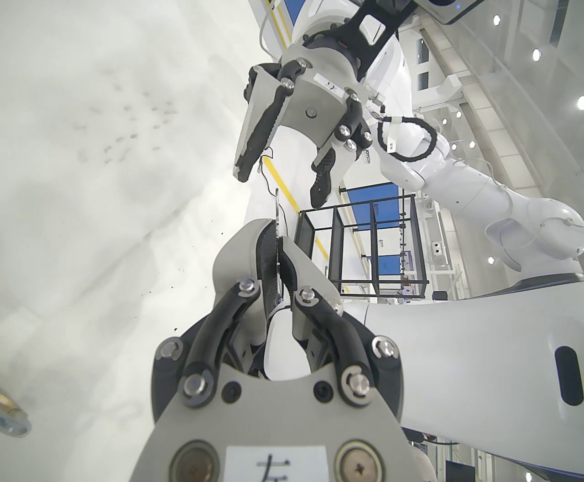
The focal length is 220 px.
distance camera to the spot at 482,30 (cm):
456
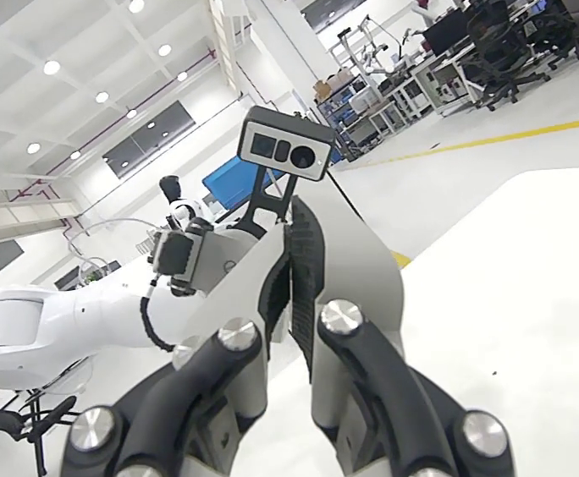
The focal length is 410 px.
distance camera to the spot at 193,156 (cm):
617
